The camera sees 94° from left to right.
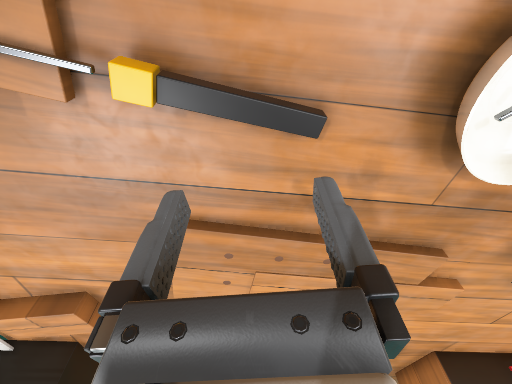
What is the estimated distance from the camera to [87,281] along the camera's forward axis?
19.97 inches

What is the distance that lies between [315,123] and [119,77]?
198 millimetres

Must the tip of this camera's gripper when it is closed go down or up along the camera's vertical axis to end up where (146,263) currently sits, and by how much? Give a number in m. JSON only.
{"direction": "down", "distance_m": 0.026}

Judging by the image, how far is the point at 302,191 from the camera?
0.356m

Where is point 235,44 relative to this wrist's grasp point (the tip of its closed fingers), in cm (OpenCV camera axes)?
(-1.7, -14.7, 10.4)

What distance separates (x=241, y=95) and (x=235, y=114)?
0.067 feet

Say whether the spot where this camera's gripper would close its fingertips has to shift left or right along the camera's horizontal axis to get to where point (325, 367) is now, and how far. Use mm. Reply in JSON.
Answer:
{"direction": "right", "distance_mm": 19}

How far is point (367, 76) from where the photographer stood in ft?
0.836

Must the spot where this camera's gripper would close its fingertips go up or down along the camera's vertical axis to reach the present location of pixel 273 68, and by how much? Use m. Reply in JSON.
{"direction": "up", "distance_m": 0.131}

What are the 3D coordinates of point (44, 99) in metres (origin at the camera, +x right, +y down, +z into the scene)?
(-0.236, -0.103, 0.265)

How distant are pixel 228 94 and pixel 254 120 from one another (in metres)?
0.038

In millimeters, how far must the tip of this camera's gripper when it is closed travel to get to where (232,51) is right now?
180

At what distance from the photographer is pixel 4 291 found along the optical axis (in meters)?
0.529

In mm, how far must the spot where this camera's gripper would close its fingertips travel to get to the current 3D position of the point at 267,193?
228

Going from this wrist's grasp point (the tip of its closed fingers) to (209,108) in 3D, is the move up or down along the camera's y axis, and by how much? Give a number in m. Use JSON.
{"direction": "up", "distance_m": 0.088}

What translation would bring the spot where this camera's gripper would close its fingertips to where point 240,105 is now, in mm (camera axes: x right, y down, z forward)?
(-12, -91, 116)

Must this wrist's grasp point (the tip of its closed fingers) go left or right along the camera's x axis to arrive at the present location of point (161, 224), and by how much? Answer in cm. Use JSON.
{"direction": "left", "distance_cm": 3.9}

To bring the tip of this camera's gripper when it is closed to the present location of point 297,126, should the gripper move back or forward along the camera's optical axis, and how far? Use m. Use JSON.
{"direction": "forward", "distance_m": 0.135}

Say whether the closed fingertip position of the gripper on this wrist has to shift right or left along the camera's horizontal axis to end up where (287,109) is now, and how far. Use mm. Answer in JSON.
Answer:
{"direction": "right", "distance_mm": 37}

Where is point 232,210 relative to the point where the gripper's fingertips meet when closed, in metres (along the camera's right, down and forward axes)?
(-0.034, 0.028, 0.249)
